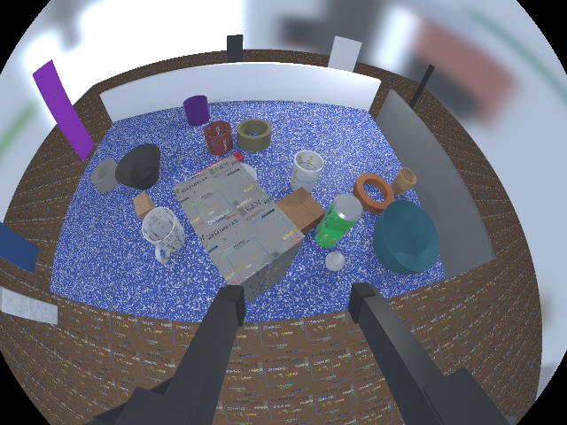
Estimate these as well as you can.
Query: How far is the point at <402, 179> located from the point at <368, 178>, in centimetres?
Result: roughly 9.7 cm
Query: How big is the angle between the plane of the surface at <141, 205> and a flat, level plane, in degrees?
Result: roughly 0°
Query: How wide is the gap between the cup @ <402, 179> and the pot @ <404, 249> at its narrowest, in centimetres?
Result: roughly 6.6 cm
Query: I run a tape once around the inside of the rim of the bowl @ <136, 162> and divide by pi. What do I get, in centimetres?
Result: roughly 13.5 cm
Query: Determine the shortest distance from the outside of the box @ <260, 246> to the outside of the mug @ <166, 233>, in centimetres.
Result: roughly 6.0 cm
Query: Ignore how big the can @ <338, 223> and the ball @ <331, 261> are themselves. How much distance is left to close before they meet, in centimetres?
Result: roughly 1.4 cm
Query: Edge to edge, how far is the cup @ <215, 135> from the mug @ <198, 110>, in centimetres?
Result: roughly 10.5 cm
